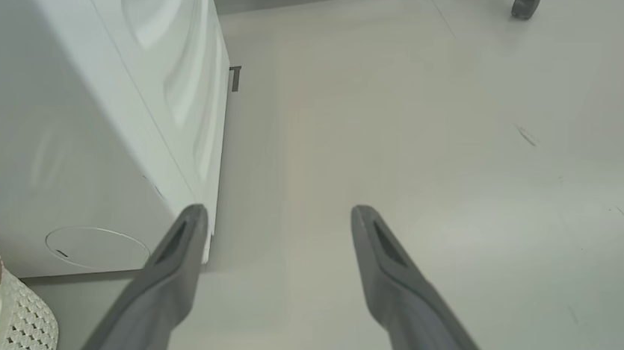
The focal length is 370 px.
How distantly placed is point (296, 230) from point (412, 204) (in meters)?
0.155

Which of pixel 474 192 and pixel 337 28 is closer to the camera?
pixel 474 192

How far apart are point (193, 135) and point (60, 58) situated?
22.1 cm

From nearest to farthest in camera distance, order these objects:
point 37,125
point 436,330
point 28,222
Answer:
1. point 436,330
2. point 37,125
3. point 28,222

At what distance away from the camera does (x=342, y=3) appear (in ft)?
2.830

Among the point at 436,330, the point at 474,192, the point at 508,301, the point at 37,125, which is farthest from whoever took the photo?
the point at 474,192

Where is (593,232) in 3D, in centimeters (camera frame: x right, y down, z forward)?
(32.5, 6.8, 45.4)

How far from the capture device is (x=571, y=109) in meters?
0.591

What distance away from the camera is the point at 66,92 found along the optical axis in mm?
226

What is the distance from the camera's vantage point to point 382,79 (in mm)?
670

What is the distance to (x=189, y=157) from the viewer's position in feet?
1.314

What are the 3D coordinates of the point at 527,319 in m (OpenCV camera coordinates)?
(0.222, 0.149, 0.390)

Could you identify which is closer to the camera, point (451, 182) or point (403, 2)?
point (451, 182)

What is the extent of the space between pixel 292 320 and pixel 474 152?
13.63 inches

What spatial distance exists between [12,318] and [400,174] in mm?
485

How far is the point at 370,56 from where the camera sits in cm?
71.8

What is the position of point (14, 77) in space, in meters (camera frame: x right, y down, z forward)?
(-0.188, -0.063, 0.213)

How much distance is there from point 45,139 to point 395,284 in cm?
27.9

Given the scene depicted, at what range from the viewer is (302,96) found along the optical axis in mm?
656

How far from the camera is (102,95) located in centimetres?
23.6

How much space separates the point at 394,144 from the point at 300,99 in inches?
7.38

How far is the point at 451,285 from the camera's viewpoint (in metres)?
0.417
